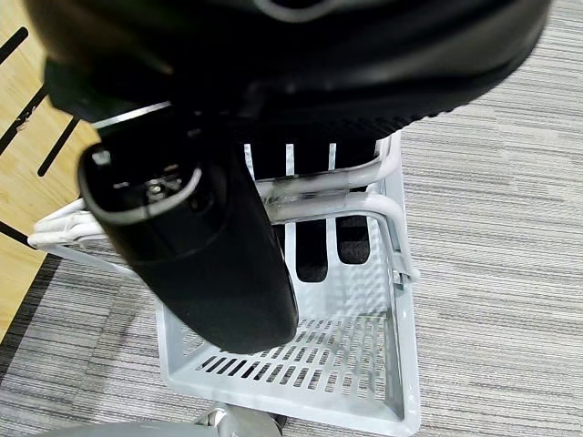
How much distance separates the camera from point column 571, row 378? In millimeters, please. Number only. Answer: 525
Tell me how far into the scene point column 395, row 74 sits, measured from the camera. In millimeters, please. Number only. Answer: 49
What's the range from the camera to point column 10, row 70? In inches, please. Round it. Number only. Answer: 18
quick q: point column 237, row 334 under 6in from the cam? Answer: yes
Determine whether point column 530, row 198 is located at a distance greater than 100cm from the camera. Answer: no
